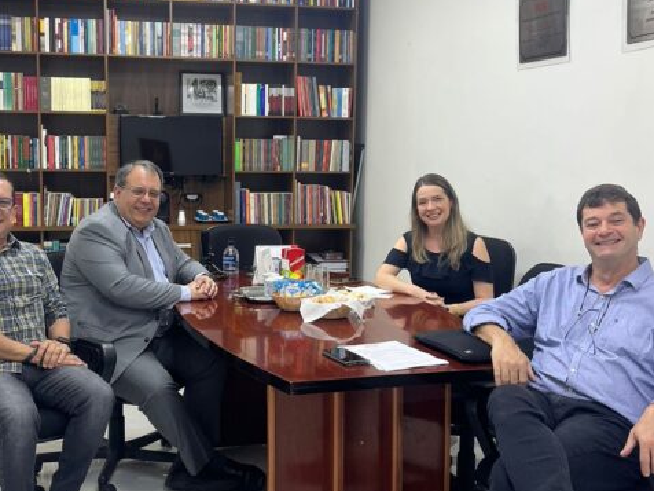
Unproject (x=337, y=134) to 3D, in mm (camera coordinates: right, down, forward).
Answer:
(77, -842, 6064)

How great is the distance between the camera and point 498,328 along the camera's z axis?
246 centimetres

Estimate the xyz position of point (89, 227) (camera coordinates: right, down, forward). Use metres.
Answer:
(-0.91, -0.07, 3.03)

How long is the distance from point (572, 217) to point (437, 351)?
1284 mm

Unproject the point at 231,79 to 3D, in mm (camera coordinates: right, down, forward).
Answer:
(-676, -1176, 5627)

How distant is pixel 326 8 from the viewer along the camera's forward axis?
5.69 meters

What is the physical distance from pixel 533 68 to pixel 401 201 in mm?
1593

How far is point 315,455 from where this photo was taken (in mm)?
2420

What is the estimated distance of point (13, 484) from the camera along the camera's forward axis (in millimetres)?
2313

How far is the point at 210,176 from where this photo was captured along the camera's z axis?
18.9 feet

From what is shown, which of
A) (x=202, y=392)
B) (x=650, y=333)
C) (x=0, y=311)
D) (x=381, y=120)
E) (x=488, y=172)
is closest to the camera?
(x=650, y=333)

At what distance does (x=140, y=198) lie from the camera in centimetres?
315

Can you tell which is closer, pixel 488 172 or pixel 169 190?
pixel 488 172

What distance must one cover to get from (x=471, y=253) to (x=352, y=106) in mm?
2587

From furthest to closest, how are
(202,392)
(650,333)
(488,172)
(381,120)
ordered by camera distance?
(381,120), (488,172), (202,392), (650,333)

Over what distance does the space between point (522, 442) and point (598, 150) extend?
1580 millimetres

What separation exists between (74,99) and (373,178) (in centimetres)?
210

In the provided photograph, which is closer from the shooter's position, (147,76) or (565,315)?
(565,315)

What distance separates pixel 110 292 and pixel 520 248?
1926 millimetres

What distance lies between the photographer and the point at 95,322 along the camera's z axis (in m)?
3.04

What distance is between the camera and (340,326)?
108 inches

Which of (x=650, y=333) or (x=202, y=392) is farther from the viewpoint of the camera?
(x=202, y=392)

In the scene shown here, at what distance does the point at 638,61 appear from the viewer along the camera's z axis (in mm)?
3000
